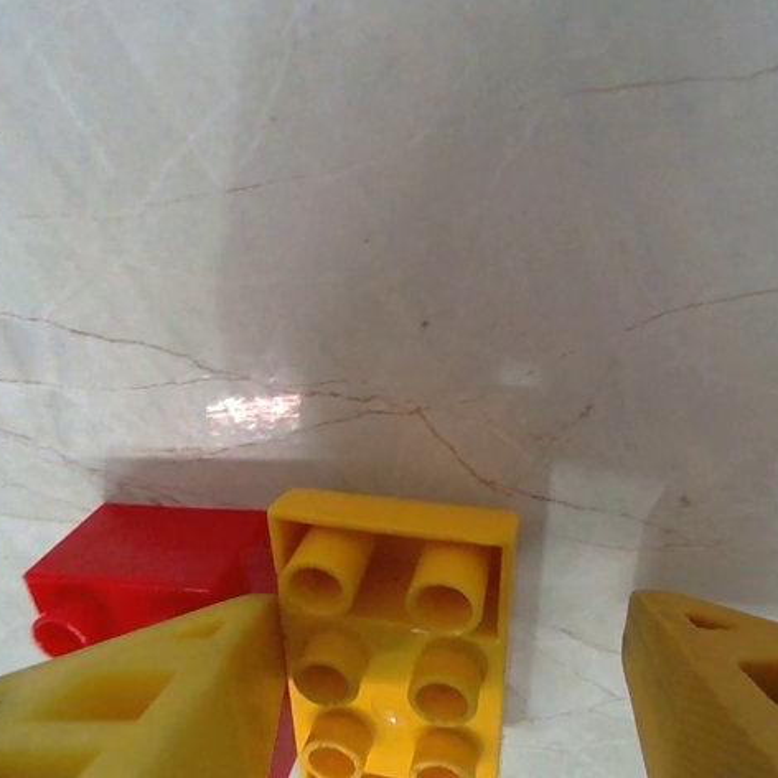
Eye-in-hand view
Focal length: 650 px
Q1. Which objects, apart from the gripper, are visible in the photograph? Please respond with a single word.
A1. Bricks

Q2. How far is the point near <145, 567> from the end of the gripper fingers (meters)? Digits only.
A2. 0.046

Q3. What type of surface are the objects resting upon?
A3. A pale, marble-like surface with brownish veins

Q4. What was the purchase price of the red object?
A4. The price of the red object cannot be determined from the photograph.

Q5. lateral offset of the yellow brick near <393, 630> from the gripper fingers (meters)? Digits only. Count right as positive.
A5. -0.008

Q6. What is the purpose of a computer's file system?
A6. A file system organises how data is stored on and retrieved from a storage device.

